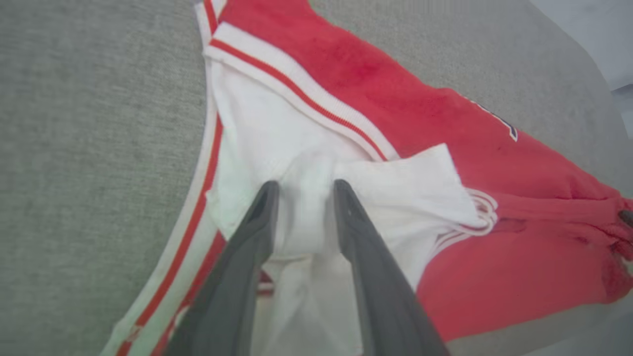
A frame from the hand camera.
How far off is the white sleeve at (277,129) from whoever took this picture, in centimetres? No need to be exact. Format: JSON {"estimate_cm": 12}
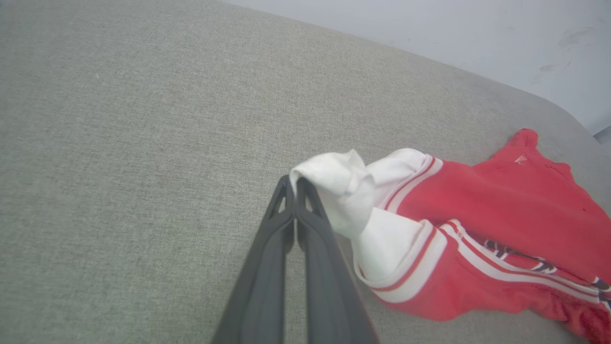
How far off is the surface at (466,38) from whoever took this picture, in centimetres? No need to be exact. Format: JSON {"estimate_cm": 58}
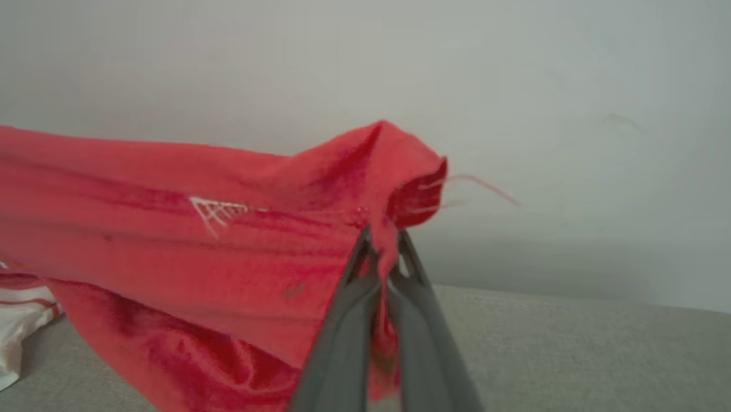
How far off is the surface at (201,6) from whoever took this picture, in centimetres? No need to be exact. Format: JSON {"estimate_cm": 22}
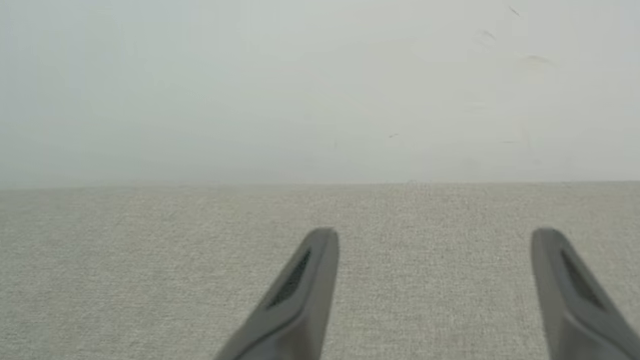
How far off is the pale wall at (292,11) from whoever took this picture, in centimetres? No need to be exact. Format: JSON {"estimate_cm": 54}
